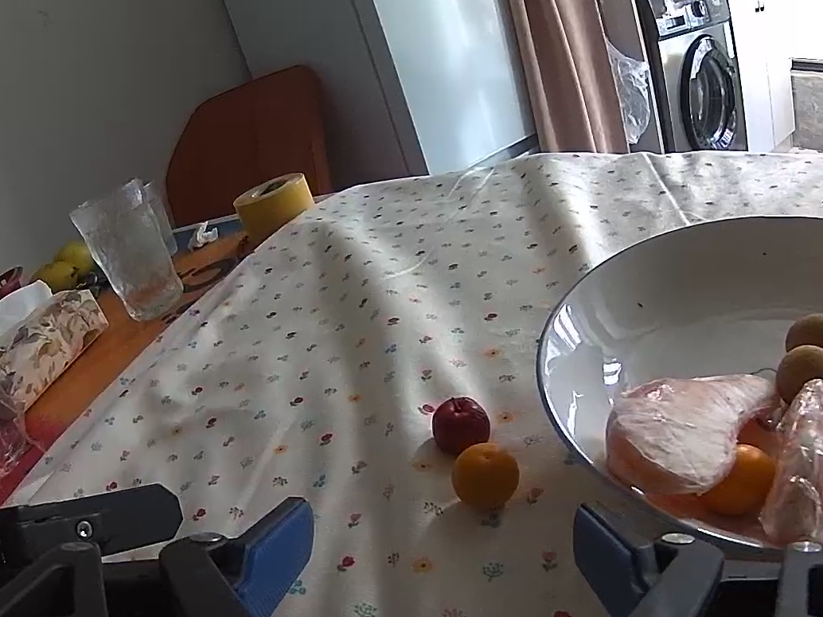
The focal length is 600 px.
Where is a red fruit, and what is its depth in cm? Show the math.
Position in the image: (462, 425)
Edges: (433, 436), (485, 412)
Apparent size = sqrt((485 - 433)^2 + (436 - 412)^2) = 57 px
Real size ≈ 2.4 cm
Distance = focal length * real size / apparent size = 600 * 2.4 / 57 = 25.3 cm
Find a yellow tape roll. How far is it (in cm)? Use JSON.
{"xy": [275, 202], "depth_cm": 56.2}
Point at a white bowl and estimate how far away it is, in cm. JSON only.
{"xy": [700, 299], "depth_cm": 26.9}
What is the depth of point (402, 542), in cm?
21.8
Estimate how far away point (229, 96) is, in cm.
118.2
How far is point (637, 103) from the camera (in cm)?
138.7
